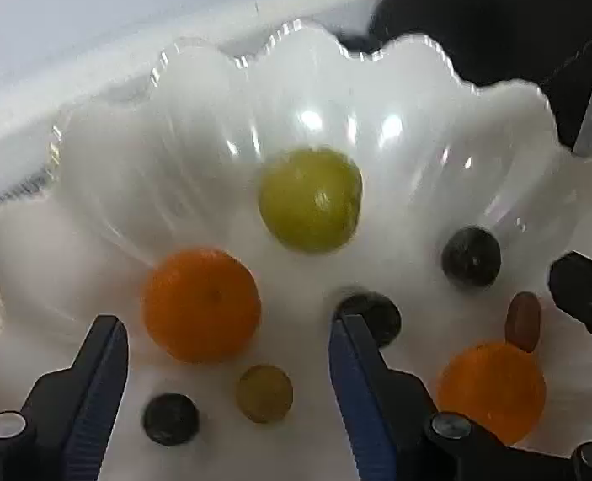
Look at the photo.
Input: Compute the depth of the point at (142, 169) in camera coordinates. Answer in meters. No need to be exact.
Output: 0.22m
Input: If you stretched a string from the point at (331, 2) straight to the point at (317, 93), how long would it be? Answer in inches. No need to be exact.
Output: 4in
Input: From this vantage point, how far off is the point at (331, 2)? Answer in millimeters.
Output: 315mm
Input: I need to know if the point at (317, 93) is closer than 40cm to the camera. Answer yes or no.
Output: Yes
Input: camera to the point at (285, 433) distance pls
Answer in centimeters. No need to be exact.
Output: 20cm
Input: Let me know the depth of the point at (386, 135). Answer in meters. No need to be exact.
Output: 0.26m
